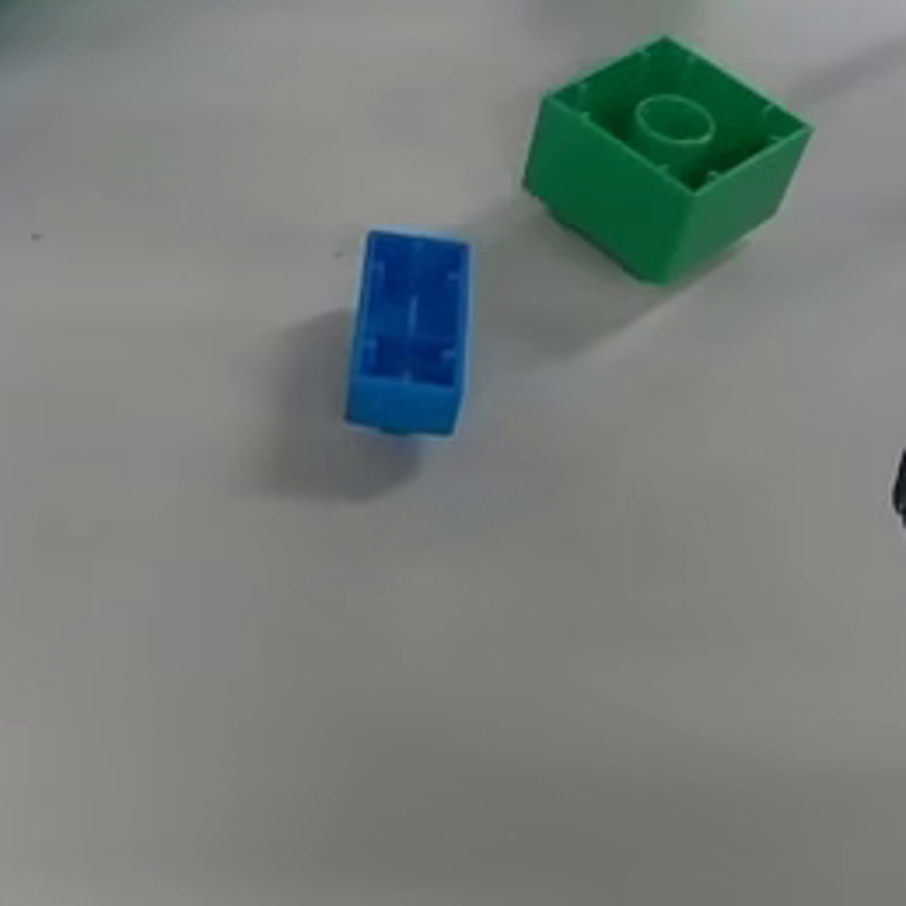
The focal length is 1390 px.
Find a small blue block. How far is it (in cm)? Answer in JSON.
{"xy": [414, 313], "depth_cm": 19.6}
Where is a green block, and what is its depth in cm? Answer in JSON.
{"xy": [662, 155], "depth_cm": 21.5}
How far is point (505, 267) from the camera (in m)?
0.22
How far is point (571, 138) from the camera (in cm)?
21.8
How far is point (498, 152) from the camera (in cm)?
24.1
